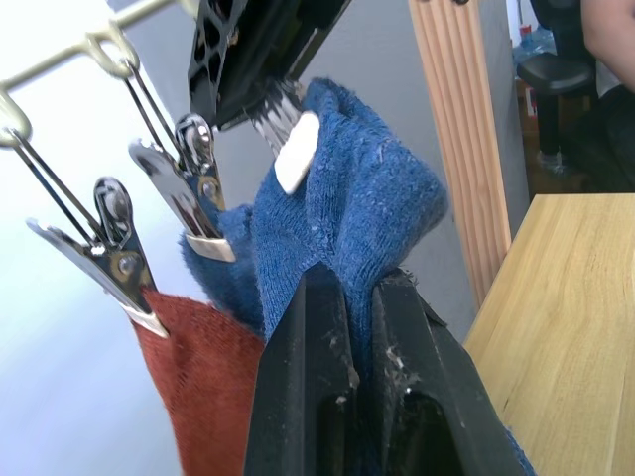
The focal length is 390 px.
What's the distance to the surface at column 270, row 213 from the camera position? 11.4 cm.
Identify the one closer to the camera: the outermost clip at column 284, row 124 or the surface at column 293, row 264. The surface at column 293, row 264.
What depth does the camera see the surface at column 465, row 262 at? 37.6 cm.
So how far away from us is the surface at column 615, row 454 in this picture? 19.7 cm.
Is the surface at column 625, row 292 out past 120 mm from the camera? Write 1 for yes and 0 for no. 1
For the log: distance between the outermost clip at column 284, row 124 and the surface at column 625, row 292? 29.0 cm.
